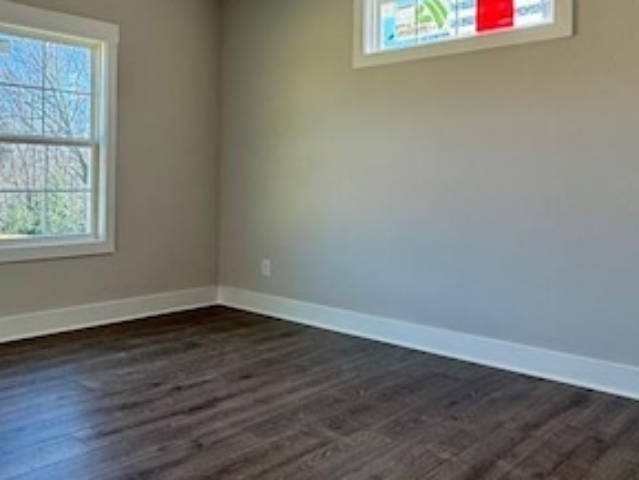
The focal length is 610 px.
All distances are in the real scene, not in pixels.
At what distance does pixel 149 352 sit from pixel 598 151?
2.84 m

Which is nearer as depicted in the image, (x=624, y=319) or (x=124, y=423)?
(x=124, y=423)

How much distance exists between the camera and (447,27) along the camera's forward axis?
4.21m

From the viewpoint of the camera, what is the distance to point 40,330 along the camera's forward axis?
4.06m

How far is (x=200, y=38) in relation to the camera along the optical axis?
5.13 metres

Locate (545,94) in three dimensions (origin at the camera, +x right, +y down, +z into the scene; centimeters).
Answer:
(125, -87, 391)

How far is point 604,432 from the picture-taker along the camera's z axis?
324 centimetres

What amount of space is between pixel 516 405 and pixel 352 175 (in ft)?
6.30

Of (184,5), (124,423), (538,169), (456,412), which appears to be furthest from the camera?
(184,5)

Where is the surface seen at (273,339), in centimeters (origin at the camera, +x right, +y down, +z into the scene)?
(-37, 68, 440)

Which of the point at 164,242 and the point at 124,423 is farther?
the point at 164,242

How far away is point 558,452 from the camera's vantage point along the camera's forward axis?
116 inches

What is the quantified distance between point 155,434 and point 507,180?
8.54 feet

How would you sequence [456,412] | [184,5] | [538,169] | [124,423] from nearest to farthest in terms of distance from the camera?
[124,423], [456,412], [538,169], [184,5]

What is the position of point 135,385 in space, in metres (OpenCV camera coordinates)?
(-1.00, 0.78, 3.23)

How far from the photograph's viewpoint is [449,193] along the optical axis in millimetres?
4296

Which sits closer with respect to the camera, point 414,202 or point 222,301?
point 414,202

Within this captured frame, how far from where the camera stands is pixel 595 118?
3772 millimetres

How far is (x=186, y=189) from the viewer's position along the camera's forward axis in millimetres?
5157

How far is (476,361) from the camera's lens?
4220 millimetres

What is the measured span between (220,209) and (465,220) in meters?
2.18

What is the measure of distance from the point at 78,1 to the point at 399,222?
2.81m

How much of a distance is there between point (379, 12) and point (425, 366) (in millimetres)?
2443
